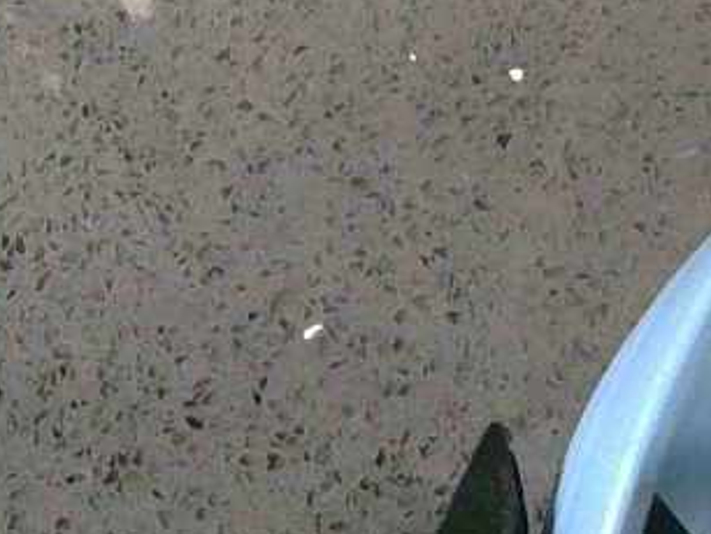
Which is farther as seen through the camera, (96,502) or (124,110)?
(124,110)

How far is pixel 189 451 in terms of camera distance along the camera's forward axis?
15.8 cm

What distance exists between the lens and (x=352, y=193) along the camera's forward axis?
0.171 m

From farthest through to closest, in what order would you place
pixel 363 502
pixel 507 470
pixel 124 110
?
pixel 124 110, pixel 363 502, pixel 507 470

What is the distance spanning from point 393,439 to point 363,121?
0.198ft

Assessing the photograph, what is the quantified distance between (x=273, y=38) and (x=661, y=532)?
0.133 m

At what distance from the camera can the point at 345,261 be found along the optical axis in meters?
0.167

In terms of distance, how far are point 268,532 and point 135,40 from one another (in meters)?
0.098

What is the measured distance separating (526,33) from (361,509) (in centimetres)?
9.6

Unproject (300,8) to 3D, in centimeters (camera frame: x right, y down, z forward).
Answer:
(-1.1, -5.1, 18.6)

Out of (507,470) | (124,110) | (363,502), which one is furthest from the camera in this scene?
(124,110)

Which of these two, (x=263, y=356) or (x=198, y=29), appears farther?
(x=198, y=29)

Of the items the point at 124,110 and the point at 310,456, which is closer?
the point at 310,456

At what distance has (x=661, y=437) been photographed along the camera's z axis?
6.8 cm

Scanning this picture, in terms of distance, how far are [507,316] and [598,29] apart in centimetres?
6.2

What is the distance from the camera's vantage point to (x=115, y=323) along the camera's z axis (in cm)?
16.6

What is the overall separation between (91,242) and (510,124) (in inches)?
3.13

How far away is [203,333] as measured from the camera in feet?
0.540

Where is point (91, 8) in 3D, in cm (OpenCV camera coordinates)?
(-5.2, -5.1, 18.9)

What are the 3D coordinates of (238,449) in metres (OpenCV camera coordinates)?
(-0.019, 0.030, 0.157)

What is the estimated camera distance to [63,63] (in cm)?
18.5

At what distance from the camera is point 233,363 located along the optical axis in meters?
0.162

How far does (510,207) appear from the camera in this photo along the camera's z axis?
168mm
